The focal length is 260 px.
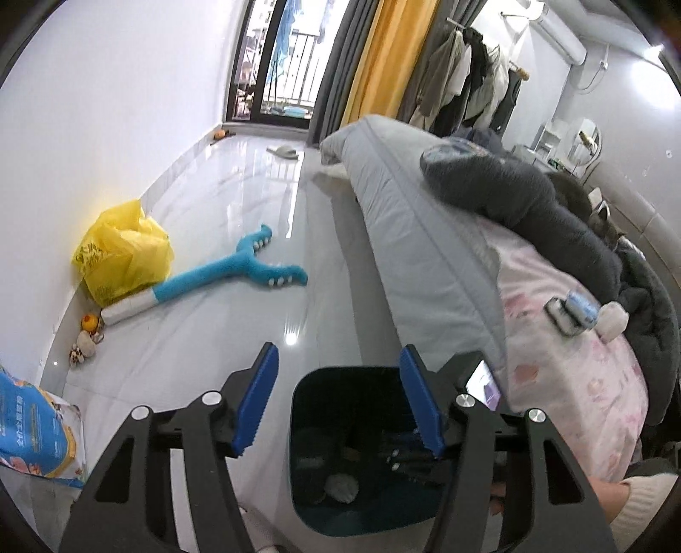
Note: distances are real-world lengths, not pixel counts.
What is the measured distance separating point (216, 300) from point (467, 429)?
713 mm

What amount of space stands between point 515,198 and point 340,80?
1.625m

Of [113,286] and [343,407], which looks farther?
[113,286]

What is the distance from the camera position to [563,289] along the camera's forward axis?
313 mm

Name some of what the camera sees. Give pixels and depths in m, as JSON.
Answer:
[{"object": "bed", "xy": [425, 255], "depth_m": 0.456}, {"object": "white crumpled wad", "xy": [342, 488], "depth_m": 0.390}, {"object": "pale floor", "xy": [238, 178], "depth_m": 1.179}]

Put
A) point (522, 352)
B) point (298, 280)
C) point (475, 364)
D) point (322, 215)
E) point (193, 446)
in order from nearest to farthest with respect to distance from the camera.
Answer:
point (193, 446), point (475, 364), point (522, 352), point (298, 280), point (322, 215)

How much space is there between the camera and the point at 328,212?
113.1 centimetres

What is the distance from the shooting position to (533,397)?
214mm

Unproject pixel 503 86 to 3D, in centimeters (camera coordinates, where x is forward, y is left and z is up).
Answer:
(127.5, -125.9, 149.4)

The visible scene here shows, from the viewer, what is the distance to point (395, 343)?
2.365 ft

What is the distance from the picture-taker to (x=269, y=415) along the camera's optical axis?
0.499m

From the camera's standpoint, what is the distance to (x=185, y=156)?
1.121m

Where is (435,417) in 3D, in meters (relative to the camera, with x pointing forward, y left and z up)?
(0.069, -0.030, -0.042)

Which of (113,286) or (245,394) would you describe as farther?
(113,286)

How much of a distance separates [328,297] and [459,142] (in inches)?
21.81

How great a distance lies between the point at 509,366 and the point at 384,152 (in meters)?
0.688

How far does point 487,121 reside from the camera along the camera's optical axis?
155.9cm

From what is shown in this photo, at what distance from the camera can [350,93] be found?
145.2cm
